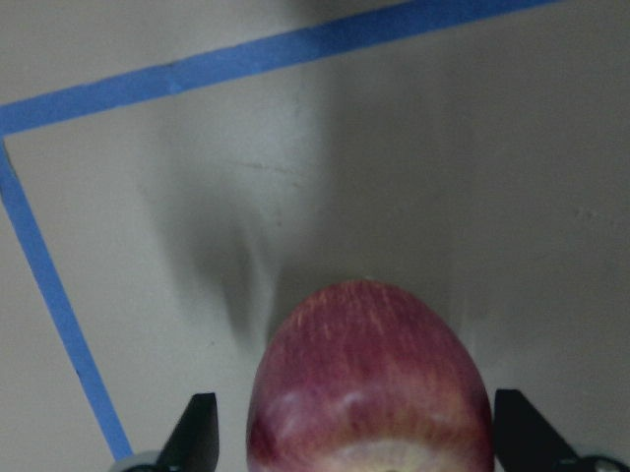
[request] Is 0.02 m more than the distance from the fingertips to the apple at 368,385? Yes or no?
[reply] no
